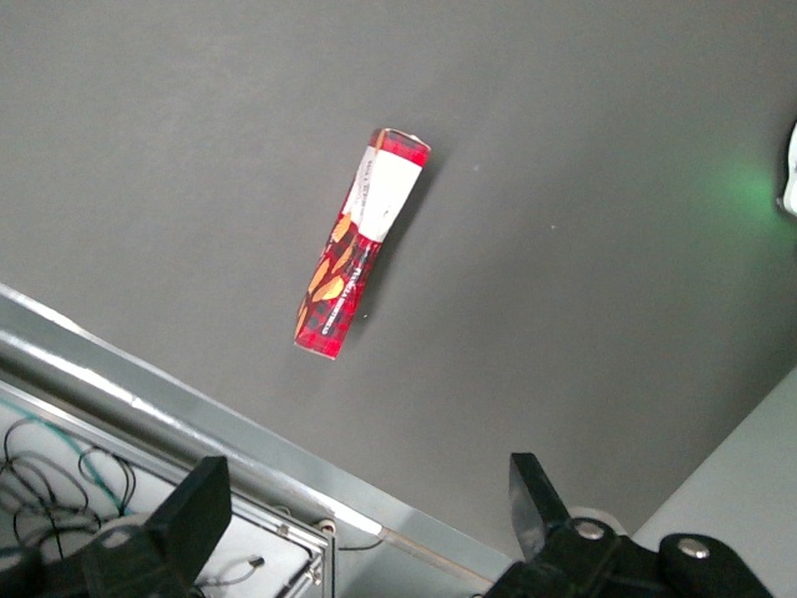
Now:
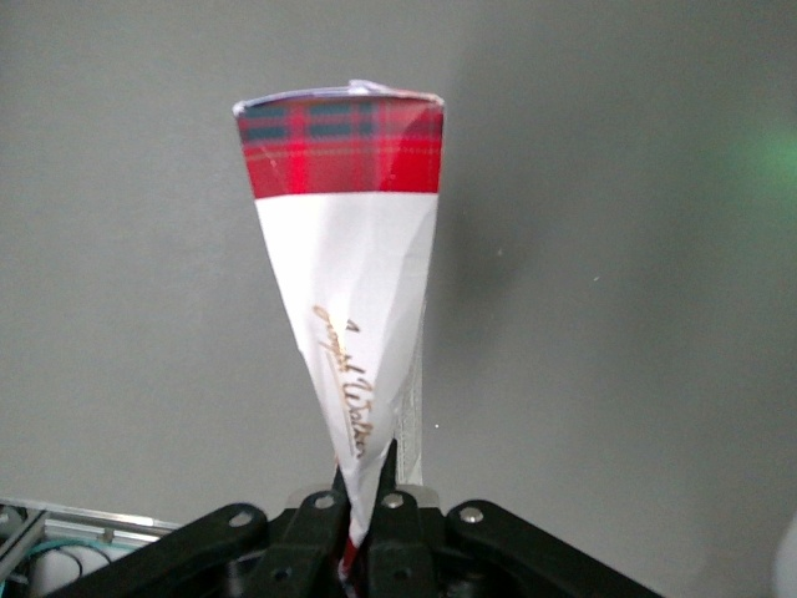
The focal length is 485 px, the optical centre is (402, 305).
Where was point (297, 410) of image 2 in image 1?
[237, 254]
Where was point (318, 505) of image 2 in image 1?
on the gripper
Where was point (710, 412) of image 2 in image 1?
[613, 393]
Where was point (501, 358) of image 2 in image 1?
[445, 272]
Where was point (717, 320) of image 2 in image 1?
[645, 308]
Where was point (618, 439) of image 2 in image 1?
[526, 390]
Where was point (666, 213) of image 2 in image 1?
[632, 190]
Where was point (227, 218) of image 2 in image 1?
[232, 34]
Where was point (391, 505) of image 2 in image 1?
on the gripper
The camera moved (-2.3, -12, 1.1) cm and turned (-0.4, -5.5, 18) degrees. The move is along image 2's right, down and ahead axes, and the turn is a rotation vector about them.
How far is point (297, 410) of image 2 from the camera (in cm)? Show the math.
Same point in image 1: (237, 254)
Lens distortion: small
With the camera's turn undone = (237, 254) rotated by (0.4, 5.5, -18) degrees = (279, 297)
Disparity in y = 297 - 410 = -113 px
Pixels from centre = 297 - 305 = -8 px
Depth = (focal length * move down - pixels from centre * move ahead) / disparity = (485 * (-12) - (-8) * 1.1) / (-113) = (-5820 - (-8.8)) / (-113) = -5811.2 / (-113) = 51.4 cm
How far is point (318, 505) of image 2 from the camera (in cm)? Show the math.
Same point in image 1: it moves with the camera, so can't triangulate
Depth by eye ≈ 11.5 cm
